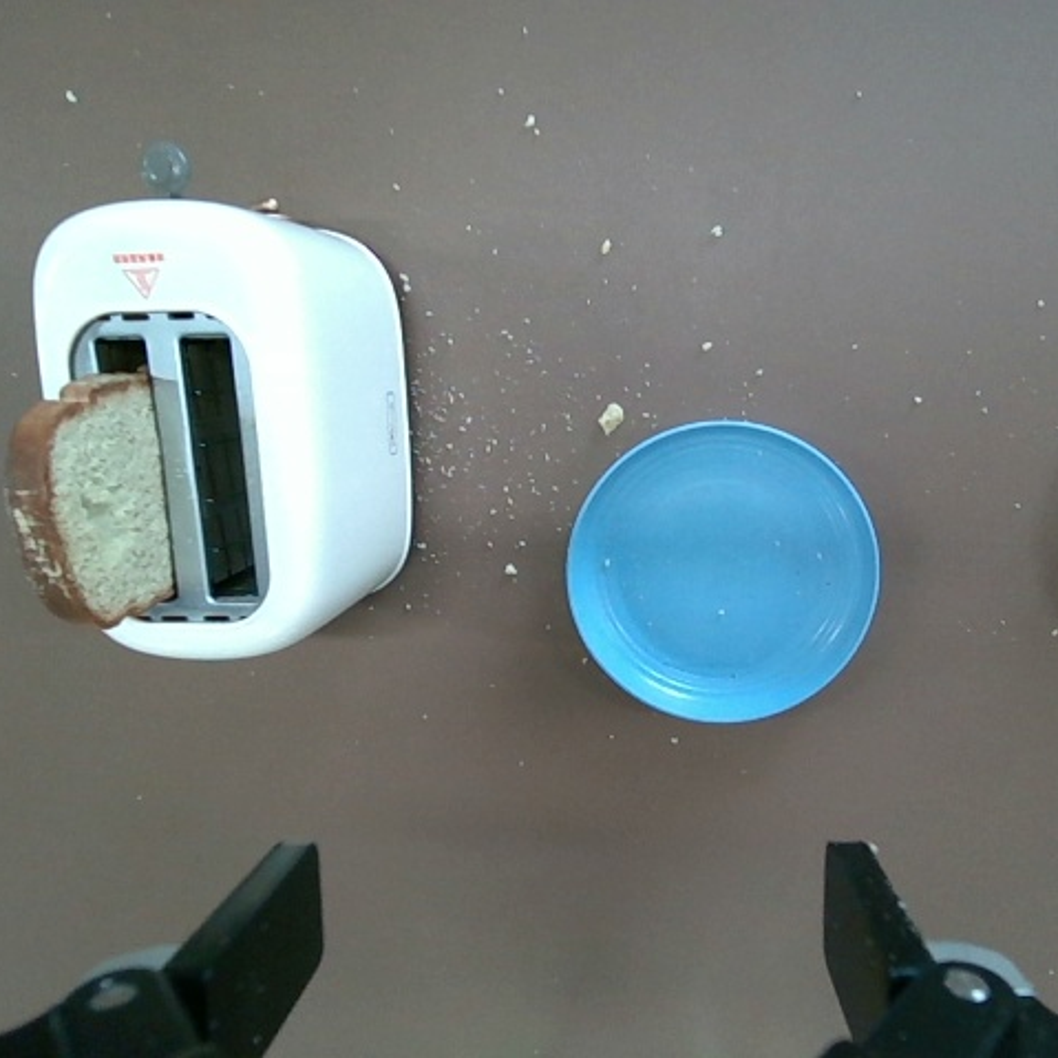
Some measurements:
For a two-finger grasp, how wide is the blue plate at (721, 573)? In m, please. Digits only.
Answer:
0.200
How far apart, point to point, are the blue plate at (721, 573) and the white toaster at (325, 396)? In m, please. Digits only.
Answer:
0.269
